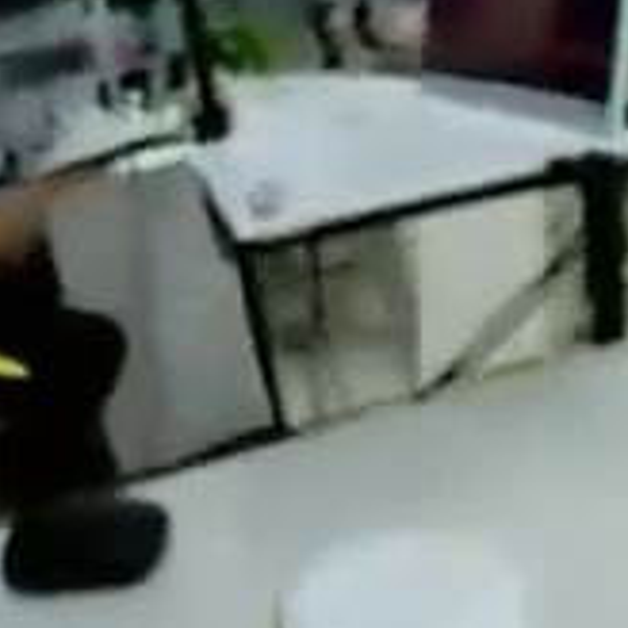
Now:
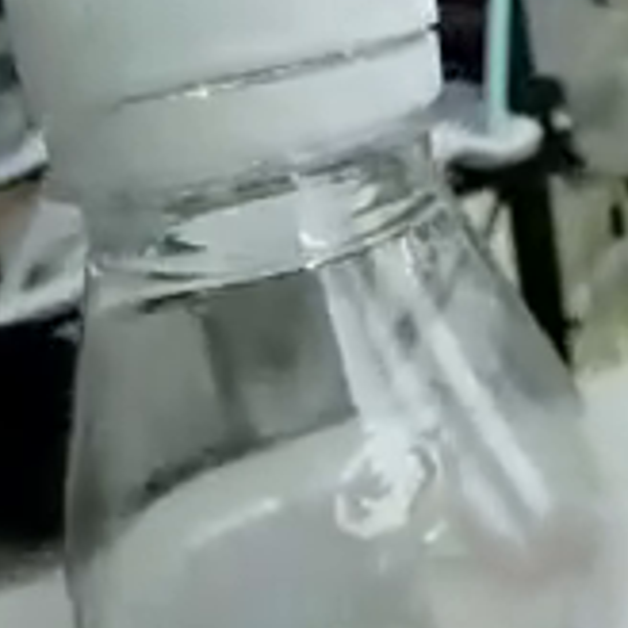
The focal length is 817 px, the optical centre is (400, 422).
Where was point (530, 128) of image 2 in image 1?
out of view
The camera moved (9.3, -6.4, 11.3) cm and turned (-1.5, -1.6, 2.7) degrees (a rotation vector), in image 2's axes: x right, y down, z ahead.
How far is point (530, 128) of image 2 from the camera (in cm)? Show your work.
Same point in image 1: out of view, so can't triangulate
Depth by eye: about 36.5 cm
